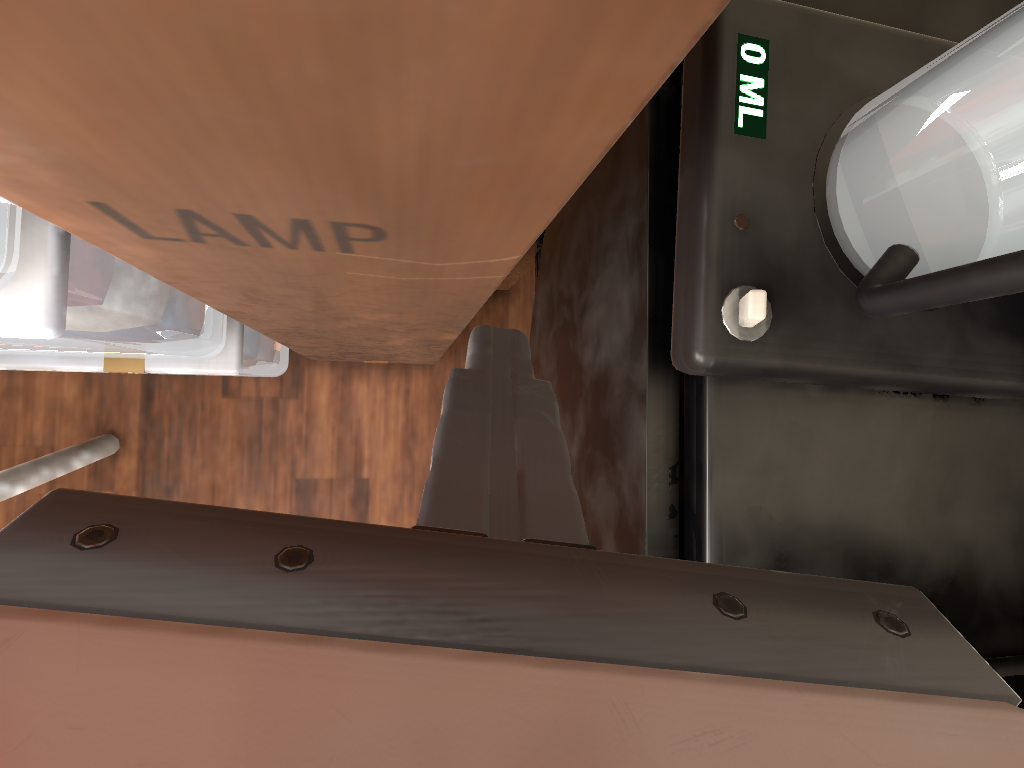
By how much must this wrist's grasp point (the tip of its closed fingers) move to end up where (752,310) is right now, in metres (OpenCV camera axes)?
(0.115, -0.023, 0.037)

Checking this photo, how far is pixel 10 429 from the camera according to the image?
1045mm

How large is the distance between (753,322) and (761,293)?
14 millimetres

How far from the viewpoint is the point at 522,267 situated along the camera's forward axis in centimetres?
104.9

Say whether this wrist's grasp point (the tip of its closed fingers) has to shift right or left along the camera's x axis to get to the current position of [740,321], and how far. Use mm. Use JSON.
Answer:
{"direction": "right", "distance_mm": 116}

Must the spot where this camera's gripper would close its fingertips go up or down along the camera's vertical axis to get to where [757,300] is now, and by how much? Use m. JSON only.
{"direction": "up", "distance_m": 0.027}

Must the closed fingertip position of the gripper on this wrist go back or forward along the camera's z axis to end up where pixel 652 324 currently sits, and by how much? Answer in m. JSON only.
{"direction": "forward", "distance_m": 0.113}

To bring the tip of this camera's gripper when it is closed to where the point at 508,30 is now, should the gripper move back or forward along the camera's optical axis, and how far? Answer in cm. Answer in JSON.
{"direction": "back", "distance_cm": 7.0}

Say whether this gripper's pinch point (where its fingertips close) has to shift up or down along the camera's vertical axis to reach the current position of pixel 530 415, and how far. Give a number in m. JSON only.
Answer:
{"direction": "down", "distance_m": 0.019}

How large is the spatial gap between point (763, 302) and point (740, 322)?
0.060 ft

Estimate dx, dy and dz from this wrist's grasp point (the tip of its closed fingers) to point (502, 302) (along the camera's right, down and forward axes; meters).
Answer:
(-0.016, -0.178, 1.043)

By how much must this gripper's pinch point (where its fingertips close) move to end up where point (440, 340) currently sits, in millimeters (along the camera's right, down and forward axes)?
(-96, -52, 568)

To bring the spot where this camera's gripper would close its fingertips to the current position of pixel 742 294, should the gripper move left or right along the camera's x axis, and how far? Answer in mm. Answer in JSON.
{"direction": "right", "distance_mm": 119}

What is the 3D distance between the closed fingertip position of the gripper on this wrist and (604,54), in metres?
0.105

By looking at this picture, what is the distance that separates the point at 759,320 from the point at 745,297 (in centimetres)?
1.3

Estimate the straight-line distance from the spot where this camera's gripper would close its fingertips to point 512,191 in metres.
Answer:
0.081

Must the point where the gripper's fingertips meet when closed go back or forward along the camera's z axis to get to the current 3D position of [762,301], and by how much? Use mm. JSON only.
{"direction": "forward", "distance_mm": 37}

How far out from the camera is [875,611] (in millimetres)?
78

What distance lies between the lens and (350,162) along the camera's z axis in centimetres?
21.4

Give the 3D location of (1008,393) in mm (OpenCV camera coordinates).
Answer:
(278, 5, 303)
